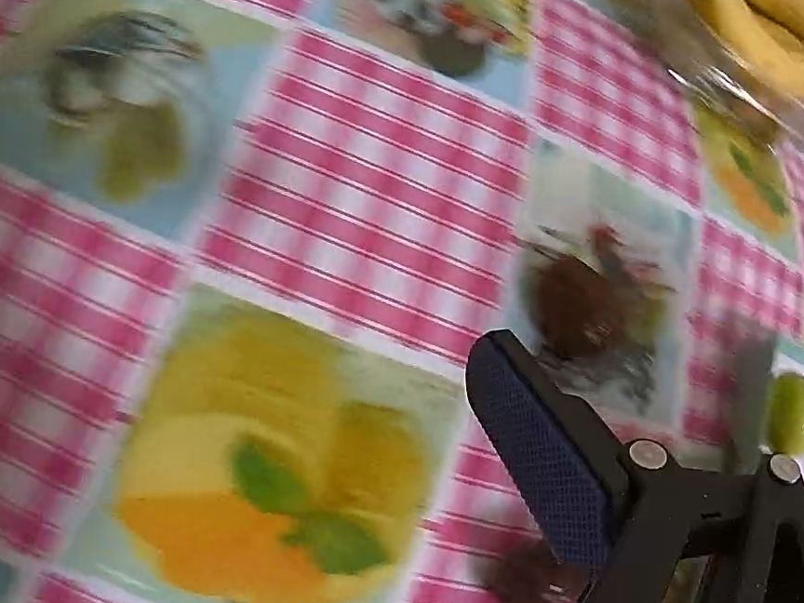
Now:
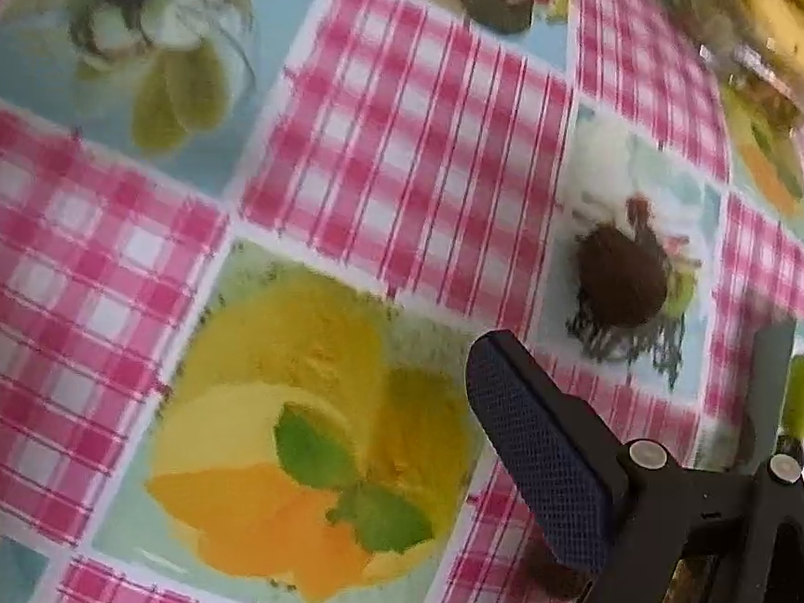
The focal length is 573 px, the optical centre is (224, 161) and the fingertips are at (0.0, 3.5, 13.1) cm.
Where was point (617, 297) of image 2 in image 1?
[581, 328]
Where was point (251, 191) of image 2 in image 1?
[209, 236]
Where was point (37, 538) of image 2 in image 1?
[13, 553]
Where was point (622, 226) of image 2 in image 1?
[586, 256]
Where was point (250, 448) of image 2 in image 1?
[208, 476]
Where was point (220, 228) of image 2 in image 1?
[179, 272]
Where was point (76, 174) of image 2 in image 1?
[48, 223]
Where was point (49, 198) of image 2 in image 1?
[23, 245]
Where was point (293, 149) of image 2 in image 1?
[249, 196]
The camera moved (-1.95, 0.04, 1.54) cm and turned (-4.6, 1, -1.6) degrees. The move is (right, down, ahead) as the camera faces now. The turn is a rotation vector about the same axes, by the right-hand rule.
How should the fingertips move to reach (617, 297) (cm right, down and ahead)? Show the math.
Match in image 1: (581, 328)
Lens distortion: too large to triangulate
Depth ~ 17.9 cm
Right of the camera ~ 15.2 cm
Down from the camera ~ 5.3 cm
From the fingertips = (right, down, depth) - fingertips = (15.2, 5.3, 17.9) - (0.0, 3.5, 13.1) = (15.2, 1.8, 4.8) cm
Between the fingers? no
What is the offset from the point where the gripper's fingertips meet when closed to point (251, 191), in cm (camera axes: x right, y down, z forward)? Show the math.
Match in image 1: (209, 236)
Lens distortion: small
Without the rotation = (209, 236) rotated by (4.6, -1, 1.6) degrees = (198, 189)
Disparity in x = 198 - 251 = -53 px
Pixels from centre = 198 - 224 = -26 px
Depth = (focal length * move right - pixels from centre * move ahead) / disparity = (573 * (-1.95) - (-26) * 1.54) / (-53) = (-1117.35 - (-40.04)) / (-53) = -1077.31 / (-53) = 20.3 cm
Right of the camera = (x - centre x) * depth / focal length = (251 - 224) * 20.3 / 573 = 1.0 cm
Down from the camera = (y - centre y) * depth / focal length = (191 - 161) * 20.3 / 573 = 1.1 cm
From the fingertips = (right, down, depth) - fingertips = (1.0, 1.1, 20.3) - (0.0, 3.5, 13.1) = (1.0, -2.4, 7.2) cm
Between the fingers? no
